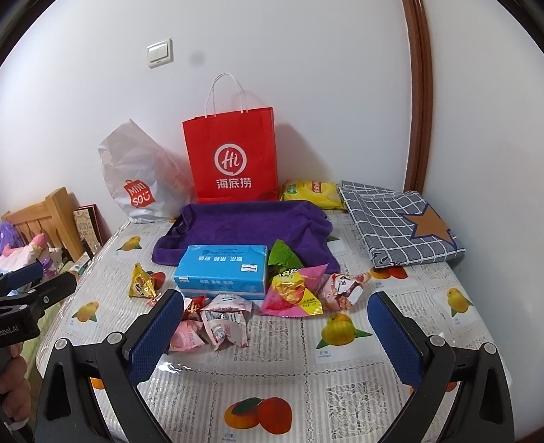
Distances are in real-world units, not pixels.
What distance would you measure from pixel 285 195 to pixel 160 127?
46.3 cm

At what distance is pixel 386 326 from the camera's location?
3.12 inches

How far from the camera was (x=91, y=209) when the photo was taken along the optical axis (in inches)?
28.89

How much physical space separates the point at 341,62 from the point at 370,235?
0.494 meters

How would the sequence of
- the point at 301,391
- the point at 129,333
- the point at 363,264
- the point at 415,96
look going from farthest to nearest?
the point at 415,96 → the point at 363,264 → the point at 301,391 → the point at 129,333

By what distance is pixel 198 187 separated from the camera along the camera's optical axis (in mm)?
582

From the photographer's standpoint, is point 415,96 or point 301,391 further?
point 415,96

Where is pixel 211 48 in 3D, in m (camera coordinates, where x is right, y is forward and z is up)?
(-0.179, 0.482, 0.506)

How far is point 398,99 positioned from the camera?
52.9 centimetres

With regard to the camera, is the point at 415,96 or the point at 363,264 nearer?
the point at 363,264

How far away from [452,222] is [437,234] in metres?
0.099

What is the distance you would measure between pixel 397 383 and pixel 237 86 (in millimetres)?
745

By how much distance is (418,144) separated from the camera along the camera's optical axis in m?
0.559

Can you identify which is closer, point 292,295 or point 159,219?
point 292,295

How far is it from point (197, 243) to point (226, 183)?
177mm

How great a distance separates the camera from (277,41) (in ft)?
1.551

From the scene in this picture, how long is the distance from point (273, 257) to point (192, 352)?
199 mm

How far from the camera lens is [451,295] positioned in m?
0.295

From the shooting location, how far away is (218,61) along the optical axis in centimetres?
50.6

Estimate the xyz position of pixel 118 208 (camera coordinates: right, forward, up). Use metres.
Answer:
(-0.644, 0.762, 0.058)

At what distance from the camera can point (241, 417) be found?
18.4cm

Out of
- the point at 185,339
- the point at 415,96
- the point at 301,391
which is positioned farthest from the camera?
the point at 415,96

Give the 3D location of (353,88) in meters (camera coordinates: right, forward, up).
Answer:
(0.236, 0.532, 0.394)
